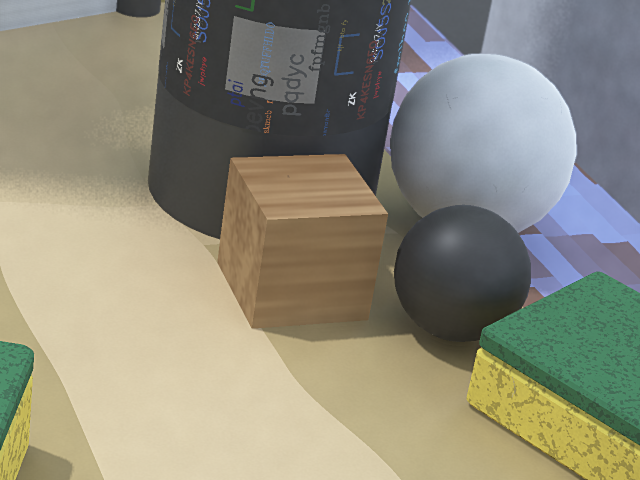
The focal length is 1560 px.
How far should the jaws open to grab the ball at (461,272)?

Somewhere near 3.9 centimetres.

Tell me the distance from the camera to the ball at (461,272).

Somewhere near 43.5 centimetres.

